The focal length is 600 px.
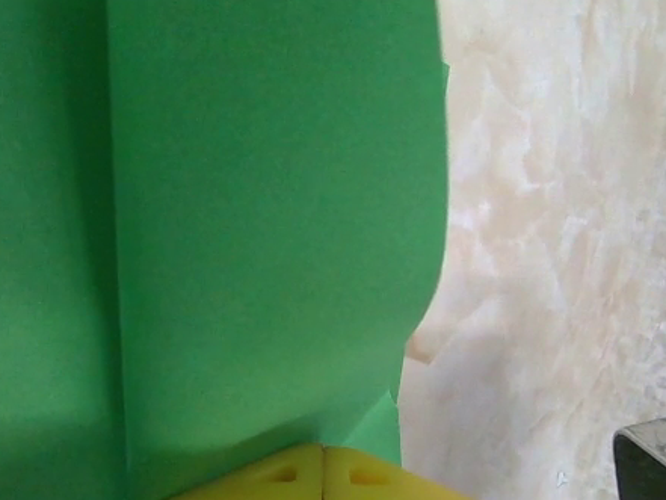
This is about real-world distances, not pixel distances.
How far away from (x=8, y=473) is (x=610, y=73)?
186 millimetres

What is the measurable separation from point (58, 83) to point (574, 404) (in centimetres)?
21.4

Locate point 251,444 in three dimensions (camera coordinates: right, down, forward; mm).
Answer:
(-11, 26, 80)

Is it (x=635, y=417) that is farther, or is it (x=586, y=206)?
(x=635, y=417)

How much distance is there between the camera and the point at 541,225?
0.16 m

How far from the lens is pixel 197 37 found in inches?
2.34

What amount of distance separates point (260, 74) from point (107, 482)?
0.05 m

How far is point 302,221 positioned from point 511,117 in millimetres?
76

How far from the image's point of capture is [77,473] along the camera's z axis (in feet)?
0.21

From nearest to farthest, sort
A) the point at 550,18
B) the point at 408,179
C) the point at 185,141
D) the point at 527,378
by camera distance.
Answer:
the point at 185,141 < the point at 408,179 < the point at 550,18 < the point at 527,378

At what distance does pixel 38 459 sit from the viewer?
0.06 metres

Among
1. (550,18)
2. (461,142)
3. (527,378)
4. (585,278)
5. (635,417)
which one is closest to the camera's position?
(461,142)

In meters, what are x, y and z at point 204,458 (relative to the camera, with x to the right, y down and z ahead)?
(-0.016, 0.027, 0.075)

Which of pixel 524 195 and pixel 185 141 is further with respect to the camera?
pixel 524 195

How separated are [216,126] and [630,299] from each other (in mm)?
243

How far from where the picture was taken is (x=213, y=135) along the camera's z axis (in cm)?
6.3

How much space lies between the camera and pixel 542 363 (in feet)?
0.59

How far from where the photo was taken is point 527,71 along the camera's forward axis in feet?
0.44

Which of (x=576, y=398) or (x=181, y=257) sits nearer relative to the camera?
(x=181, y=257)

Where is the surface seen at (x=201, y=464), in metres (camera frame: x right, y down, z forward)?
(-0.017, 0.027, 0.075)

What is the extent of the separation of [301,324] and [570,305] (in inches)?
5.47

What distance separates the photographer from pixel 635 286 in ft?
0.86

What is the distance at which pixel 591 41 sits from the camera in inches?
6.43
